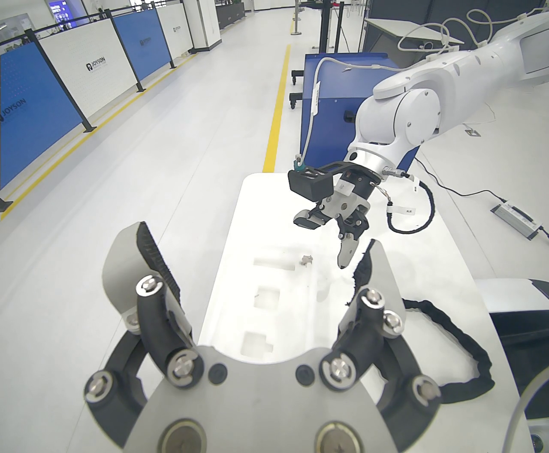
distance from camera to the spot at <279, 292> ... 43.5 cm
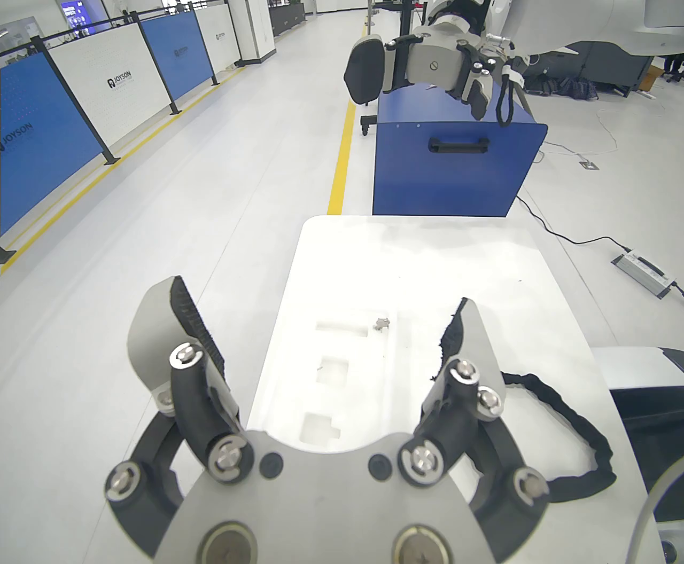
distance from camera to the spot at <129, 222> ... 187.5 cm
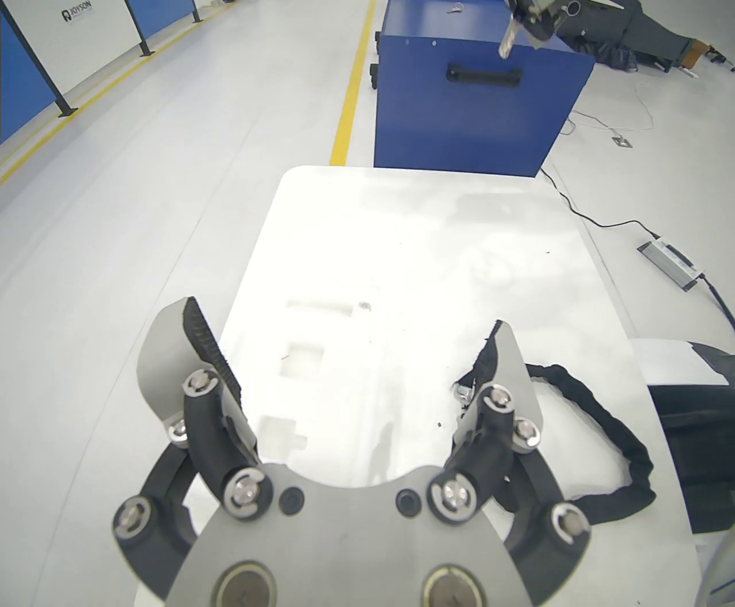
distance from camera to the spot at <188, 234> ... 135.2 cm
